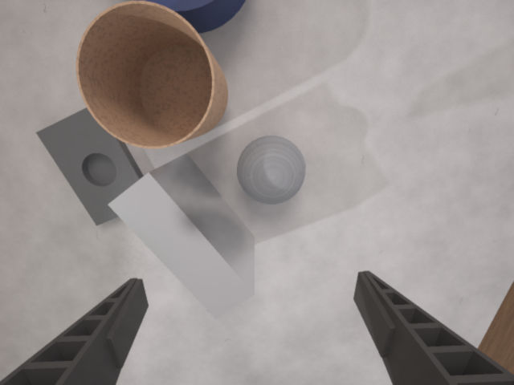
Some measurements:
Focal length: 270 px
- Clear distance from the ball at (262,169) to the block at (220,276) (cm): 2.6
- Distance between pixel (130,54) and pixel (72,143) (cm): 9.8
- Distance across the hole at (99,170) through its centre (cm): 3.1
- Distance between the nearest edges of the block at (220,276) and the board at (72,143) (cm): 1.4
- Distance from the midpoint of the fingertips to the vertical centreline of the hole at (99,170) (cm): 14.2
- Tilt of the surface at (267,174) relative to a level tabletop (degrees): 10
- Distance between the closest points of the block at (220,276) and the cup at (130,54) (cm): 1.3
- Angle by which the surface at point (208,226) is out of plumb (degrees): 0
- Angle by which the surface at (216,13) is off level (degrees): 90
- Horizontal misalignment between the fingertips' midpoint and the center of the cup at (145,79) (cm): 11.6
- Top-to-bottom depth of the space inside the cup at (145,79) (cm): 8.1
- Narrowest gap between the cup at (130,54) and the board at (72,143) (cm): 3.0
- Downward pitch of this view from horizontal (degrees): 74
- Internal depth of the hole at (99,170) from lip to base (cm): 0.9
